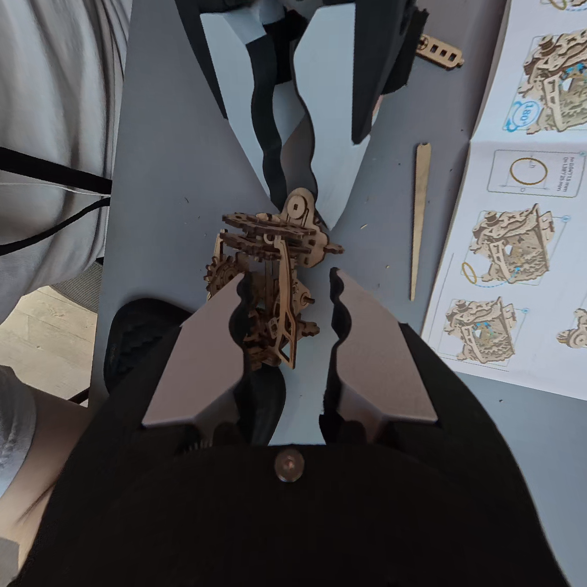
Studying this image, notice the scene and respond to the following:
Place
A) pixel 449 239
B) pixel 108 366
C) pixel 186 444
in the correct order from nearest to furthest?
1. pixel 186 444
2. pixel 449 239
3. pixel 108 366

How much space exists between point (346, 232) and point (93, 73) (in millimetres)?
243

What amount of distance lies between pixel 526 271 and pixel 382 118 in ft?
0.448

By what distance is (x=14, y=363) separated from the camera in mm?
1500

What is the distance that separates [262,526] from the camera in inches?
1.67

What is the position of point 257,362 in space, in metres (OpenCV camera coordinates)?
(-0.022, 0.043, 0.152)

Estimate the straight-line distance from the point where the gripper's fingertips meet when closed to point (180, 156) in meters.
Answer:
0.149

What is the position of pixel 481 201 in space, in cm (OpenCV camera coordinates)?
(11.7, -5.7, 15.3)

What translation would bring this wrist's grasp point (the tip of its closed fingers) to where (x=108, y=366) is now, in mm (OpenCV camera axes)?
(-183, 86, 93)

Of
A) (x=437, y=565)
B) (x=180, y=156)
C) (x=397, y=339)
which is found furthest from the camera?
(x=180, y=156)

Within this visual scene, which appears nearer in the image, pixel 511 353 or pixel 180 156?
pixel 511 353

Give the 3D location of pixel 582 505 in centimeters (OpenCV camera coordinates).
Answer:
(20.4, 14.9, 17.4)

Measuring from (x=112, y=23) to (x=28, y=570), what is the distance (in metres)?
0.334

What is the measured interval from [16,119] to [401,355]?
0.286 metres

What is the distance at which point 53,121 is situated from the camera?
189mm

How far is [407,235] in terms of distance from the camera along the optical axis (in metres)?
0.174

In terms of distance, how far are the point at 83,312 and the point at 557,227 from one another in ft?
5.545

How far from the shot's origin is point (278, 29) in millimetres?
114

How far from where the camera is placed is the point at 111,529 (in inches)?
1.65

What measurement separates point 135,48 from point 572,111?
30.5 cm

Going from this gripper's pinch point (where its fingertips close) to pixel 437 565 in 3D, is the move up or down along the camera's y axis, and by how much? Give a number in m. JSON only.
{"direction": "down", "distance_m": 0.056}

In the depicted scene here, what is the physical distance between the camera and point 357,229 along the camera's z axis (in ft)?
0.597

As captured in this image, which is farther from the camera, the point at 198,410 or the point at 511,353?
the point at 511,353

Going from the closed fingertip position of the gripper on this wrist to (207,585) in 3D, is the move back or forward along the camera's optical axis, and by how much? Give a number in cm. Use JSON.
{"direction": "back", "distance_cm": 11.6}

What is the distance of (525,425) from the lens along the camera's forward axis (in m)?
0.175

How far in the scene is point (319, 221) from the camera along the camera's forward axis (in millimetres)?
161
